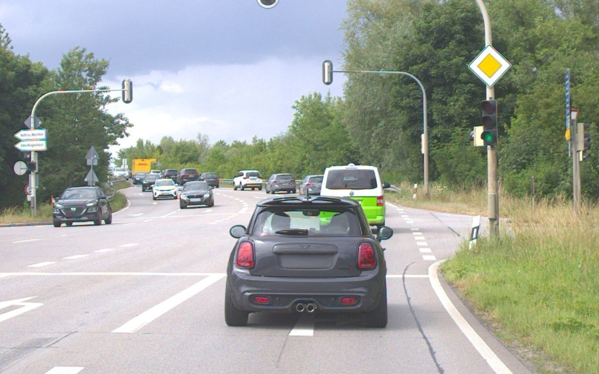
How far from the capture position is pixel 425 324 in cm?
1700

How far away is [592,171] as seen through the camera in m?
47.7

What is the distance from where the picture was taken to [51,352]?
13787mm

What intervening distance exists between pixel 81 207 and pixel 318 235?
4480cm

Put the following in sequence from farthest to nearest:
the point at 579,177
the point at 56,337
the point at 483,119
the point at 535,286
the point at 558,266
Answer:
the point at 483,119
the point at 579,177
the point at 558,266
the point at 535,286
the point at 56,337

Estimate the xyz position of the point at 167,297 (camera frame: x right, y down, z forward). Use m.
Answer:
(-1.78, 1.47, 20.63)

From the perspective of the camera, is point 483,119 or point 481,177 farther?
point 483,119

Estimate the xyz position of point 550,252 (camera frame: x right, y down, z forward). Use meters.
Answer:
(4.33, 1.12, 26.53)

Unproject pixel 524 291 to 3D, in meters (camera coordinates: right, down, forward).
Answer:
(2.91, 1.34, 19.87)

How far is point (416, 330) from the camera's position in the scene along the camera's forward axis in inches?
643

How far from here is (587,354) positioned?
1277 cm

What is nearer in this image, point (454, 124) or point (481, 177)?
point (481, 177)

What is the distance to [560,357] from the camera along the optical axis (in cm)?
1366

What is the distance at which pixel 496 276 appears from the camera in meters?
23.1

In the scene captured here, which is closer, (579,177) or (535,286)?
(535,286)

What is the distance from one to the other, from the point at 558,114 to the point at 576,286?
1871 inches

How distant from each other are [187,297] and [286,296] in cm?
537

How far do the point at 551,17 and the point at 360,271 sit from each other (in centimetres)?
6468

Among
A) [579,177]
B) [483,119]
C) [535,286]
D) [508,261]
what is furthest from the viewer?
[483,119]

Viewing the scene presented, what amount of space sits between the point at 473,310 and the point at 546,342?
4346 mm

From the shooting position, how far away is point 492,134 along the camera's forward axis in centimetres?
7936

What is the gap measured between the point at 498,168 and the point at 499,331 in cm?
5237

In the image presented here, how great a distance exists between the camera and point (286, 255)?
50.5 feet
